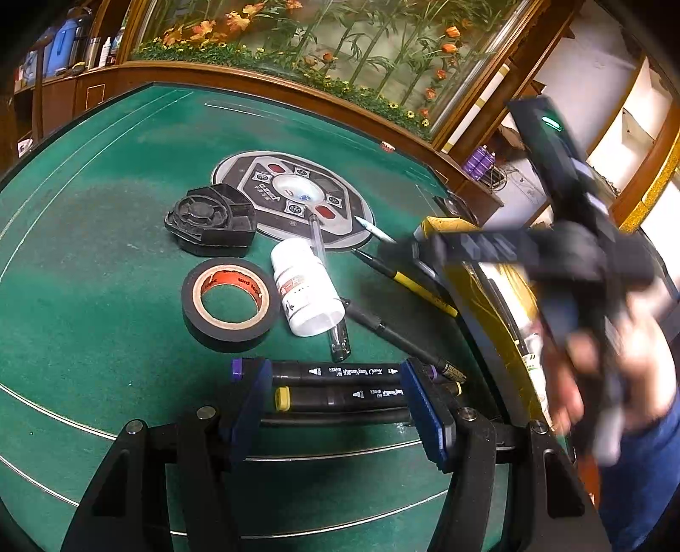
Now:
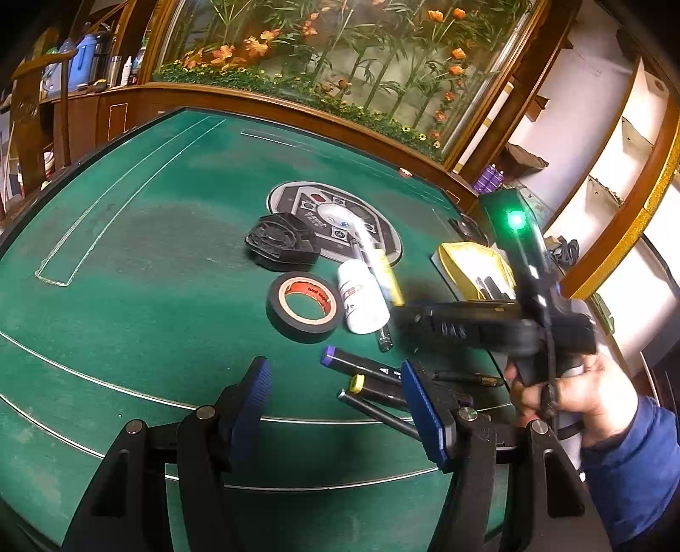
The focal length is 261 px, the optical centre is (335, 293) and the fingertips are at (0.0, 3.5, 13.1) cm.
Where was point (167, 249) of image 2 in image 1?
[93, 237]
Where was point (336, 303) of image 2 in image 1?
[269, 298]
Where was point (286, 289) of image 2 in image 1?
[205, 281]
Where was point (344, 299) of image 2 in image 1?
[283, 292]
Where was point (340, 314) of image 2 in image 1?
[273, 313]
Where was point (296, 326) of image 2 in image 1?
[209, 333]
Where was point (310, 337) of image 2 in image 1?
[231, 346]
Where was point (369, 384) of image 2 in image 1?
[301, 400]
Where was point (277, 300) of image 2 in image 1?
[190, 298]
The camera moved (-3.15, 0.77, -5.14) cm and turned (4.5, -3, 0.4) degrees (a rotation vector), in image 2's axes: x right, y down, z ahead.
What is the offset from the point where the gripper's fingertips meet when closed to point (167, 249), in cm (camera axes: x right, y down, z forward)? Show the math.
In image 1: (93, 237)
Lens distortion: too large to triangulate
Depth: about 19.0 cm
Right of the camera: about -14.5 cm
Down from the camera: about -3.7 cm
From the fingertips = (right, down, depth) - fingertips = (-14.5, -3.7, 19.0) - (0.0, 3.5, 13.1) = (-14.5, -7.2, 5.9) cm
Between the fingers? no
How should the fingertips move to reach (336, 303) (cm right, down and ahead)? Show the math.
In image 1: (269, 298)
Lens distortion: small
Corrected for the turn = (269, 298) rotated by (-4.5, 3, -0.4) degrees = (283, 319)
Disparity in x = 283 - 336 = -53 px
Pixels from centre = 283 - 335 = -52 px
Depth = (focal length * move right - pixels from centre * move ahead) / disparity = (261 * (-3.15) - (-52) * (-5.14)) / (-53) = (-822.15 - 267.28) / (-53) = -1089.43 / (-53) = 20.6 cm
Right of the camera = (x - centre x) * depth / focal length = (336 - 335) * 20.6 / 261 = 0.1 cm
Down from the camera = (y - centre y) * depth / focal length = (303 - 293) * 20.6 / 261 = 0.8 cm
From the fingertips = (right, down, depth) - fingertips = (0.1, 0.8, 20.6) - (0.0, 3.5, 13.1) = (0.1, -2.7, 7.5) cm
Between the fingers? no
